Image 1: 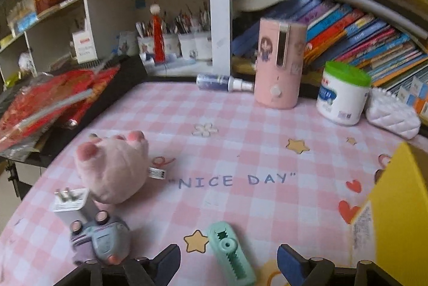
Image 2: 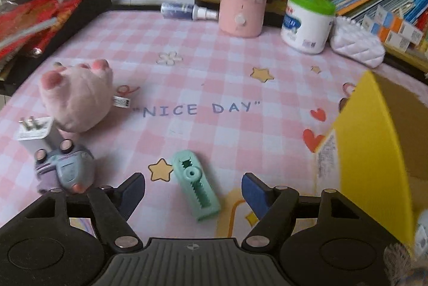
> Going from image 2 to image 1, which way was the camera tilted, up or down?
up
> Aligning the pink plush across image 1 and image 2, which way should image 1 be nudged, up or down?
up
